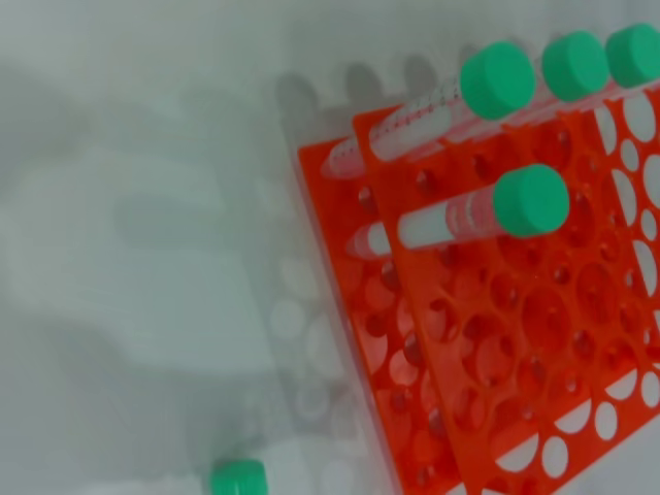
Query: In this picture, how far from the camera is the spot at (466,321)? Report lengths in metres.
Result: Depth: 0.248 m.
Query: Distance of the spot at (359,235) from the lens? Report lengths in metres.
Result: The spot at (359,235) sits about 0.264 m away.
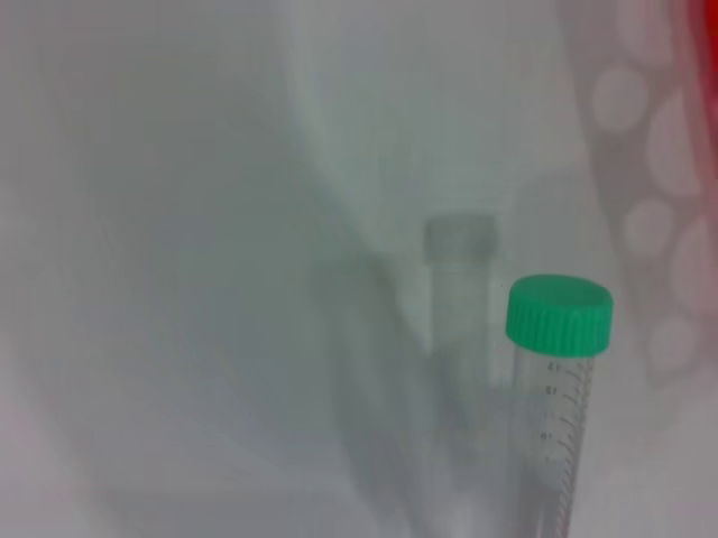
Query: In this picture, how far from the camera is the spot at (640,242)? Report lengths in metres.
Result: Depth: 0.203 m.
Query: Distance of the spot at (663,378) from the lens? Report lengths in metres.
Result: The spot at (663,378) sits about 0.216 m away.
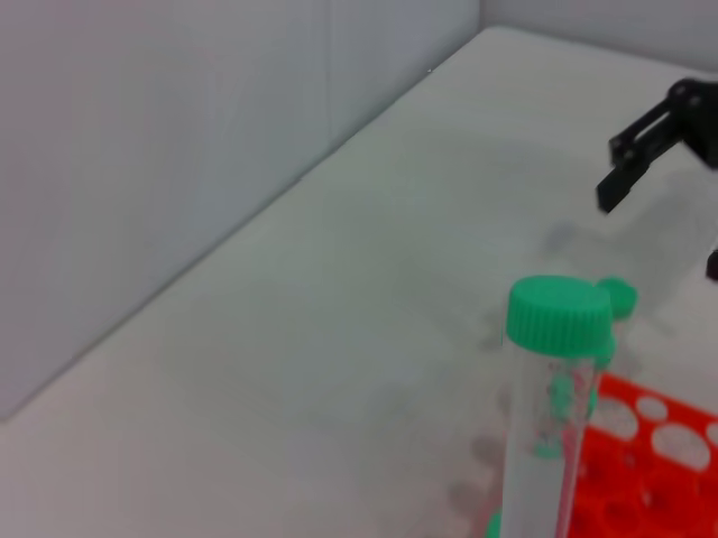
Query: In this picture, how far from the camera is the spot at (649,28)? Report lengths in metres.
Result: Depth: 0.842 m.
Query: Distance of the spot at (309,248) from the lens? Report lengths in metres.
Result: The spot at (309,248) sits about 0.562 m away.
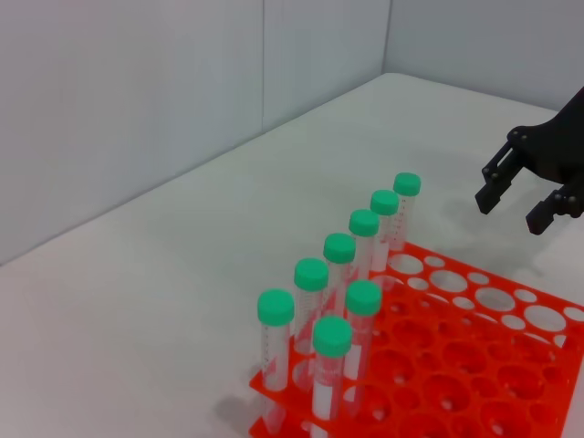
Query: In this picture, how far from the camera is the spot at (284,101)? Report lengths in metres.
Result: Depth: 0.822 m.
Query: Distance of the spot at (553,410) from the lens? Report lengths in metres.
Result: The spot at (553,410) sits about 0.341 m away.
